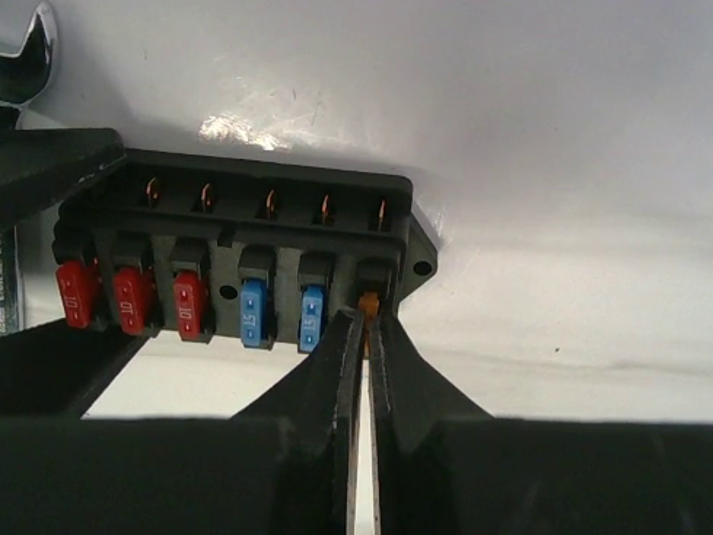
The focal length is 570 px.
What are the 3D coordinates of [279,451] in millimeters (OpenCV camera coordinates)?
(-5, 11, 35)

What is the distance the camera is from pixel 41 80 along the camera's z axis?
150mm

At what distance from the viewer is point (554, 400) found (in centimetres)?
21.4

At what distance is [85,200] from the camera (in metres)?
0.16

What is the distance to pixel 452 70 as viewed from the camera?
0.466 ft

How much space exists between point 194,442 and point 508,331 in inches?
6.80

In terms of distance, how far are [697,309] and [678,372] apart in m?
0.03

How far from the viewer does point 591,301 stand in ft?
0.60

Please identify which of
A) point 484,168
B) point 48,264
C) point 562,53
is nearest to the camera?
point 562,53

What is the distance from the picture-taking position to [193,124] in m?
0.16

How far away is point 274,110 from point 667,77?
0.10m

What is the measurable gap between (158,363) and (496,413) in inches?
5.19

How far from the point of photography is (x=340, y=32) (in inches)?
5.48

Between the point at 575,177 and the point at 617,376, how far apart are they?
0.09m

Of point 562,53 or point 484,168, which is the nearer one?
point 562,53

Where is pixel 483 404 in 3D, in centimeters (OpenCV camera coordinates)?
(4.9, 5.2, 21.9)

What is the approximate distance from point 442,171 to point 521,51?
3.8cm

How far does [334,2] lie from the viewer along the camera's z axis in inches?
5.31

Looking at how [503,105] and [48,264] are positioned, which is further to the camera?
[48,264]

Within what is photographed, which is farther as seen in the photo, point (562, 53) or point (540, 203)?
point (540, 203)

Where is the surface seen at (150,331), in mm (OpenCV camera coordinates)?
(-58, 18, 163)

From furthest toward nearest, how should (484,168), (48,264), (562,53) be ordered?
(48,264) → (484,168) → (562,53)

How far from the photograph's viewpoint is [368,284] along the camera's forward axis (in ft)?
0.49
